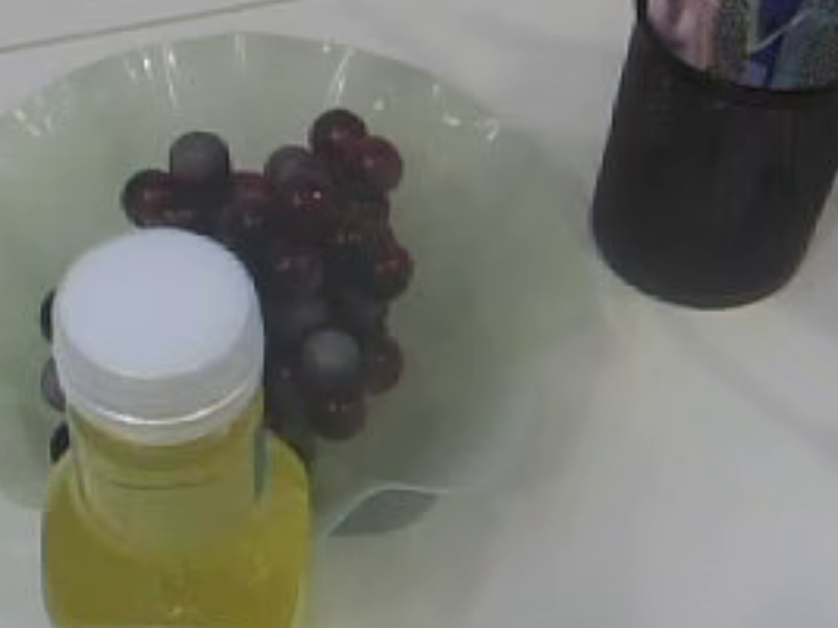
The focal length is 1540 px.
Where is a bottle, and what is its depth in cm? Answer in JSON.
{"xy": [177, 532], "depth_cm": 32.4}
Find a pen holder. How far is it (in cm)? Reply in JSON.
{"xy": [720, 171], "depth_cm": 50.9}
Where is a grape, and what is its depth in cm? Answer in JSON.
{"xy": [337, 127], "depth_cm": 47.6}
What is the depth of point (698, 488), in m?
0.513
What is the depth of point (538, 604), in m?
0.486
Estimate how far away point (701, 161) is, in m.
0.508
